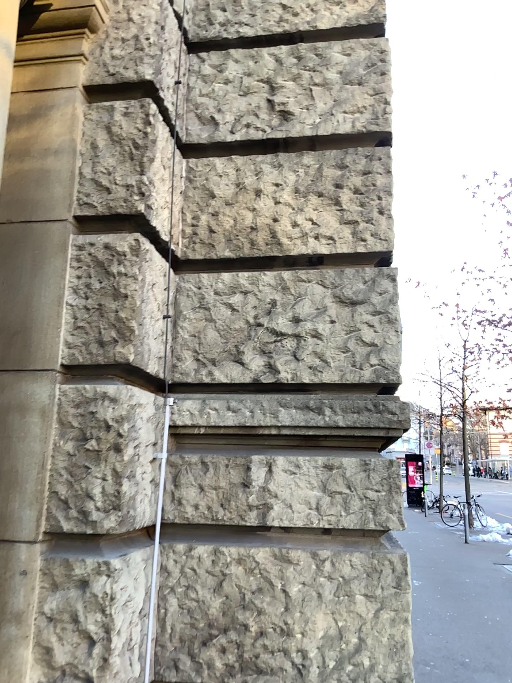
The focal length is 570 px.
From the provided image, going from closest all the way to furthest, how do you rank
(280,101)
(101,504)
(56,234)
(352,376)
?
1. (101,504)
2. (56,234)
3. (352,376)
4. (280,101)

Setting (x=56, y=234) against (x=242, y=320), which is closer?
(x=56, y=234)

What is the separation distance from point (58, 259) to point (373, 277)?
1.14 metres

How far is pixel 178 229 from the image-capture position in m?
2.31

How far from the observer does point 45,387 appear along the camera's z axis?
1777 mm

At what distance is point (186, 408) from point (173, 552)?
0.51 meters

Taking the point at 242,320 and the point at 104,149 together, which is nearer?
the point at 104,149

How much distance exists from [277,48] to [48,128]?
1.09 metres

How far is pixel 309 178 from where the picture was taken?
2.27 meters

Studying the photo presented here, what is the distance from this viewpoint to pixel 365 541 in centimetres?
197

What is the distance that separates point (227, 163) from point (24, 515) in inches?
60.2

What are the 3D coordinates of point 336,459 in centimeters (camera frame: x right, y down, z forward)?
(28, 43, 198)

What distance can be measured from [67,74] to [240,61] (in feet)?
2.58

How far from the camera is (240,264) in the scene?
2283 millimetres

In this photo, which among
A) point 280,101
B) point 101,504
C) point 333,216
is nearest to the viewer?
point 101,504

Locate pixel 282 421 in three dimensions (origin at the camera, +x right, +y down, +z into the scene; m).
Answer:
(0.10, 0.32, 2.05)

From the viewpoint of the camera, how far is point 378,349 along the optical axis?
6.76 ft

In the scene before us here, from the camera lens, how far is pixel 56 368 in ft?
5.88

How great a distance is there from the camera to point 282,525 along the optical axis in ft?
6.56

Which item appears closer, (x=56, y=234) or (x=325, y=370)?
(x=56, y=234)

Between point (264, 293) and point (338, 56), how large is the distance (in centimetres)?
109

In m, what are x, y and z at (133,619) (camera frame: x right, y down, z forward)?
(-0.37, 0.86, 1.72)

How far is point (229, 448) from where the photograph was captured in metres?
2.08
